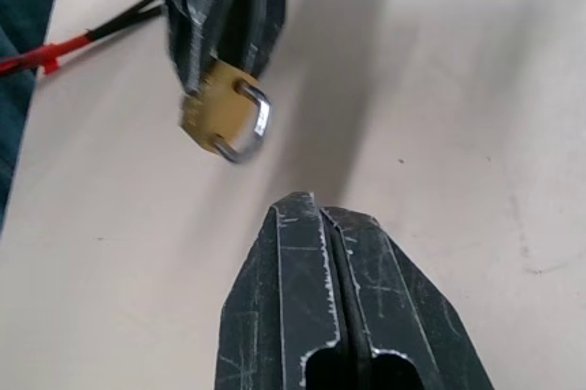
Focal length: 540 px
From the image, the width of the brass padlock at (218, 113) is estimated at 2.3 centimeters.
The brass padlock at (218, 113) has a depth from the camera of 15.5 centimeters.
